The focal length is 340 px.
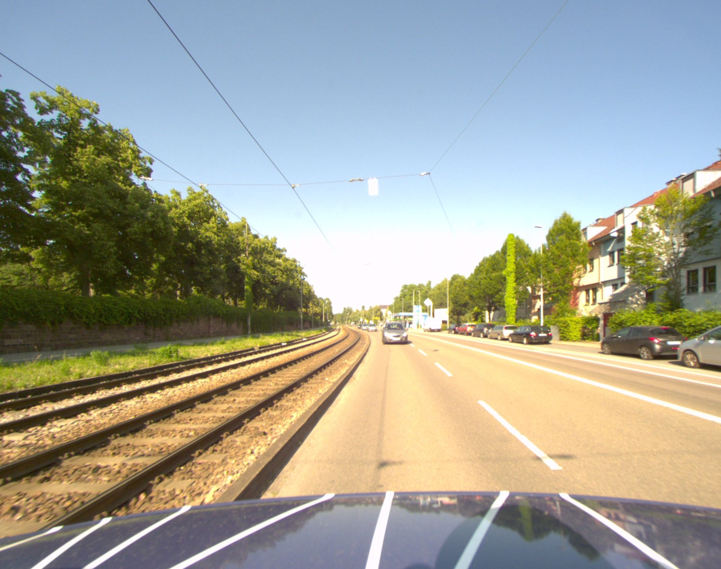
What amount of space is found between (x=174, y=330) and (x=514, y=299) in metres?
33.3

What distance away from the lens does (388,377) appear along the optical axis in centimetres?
1021

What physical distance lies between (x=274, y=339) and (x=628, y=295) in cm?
2610

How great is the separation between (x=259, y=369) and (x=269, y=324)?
34.6m

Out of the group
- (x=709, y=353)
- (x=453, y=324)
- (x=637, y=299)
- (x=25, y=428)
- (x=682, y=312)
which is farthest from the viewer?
(x=453, y=324)

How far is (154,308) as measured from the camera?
76.9 feet

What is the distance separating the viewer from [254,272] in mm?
45990

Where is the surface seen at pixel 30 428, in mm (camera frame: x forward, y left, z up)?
(5286, 4858, -2161)

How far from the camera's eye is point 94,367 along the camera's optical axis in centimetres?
1041

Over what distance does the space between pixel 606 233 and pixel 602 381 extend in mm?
27085

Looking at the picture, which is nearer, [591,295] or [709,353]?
[709,353]

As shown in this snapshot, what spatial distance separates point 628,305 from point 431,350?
1356 cm

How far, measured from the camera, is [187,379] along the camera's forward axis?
415 inches

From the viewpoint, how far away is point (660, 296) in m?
20.7

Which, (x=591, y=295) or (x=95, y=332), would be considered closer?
(x=95, y=332)

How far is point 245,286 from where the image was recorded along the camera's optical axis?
4861cm

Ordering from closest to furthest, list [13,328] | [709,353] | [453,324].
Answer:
1. [709,353]
2. [13,328]
3. [453,324]

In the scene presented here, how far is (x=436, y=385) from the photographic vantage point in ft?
29.0

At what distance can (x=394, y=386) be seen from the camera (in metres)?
8.80

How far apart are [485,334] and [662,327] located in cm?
1926

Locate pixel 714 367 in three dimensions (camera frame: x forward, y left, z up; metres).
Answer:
(9.86, -11.63, -2.71)

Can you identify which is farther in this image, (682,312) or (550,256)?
(550,256)

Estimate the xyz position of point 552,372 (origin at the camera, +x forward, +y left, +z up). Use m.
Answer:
(10.67, -6.52, -2.96)
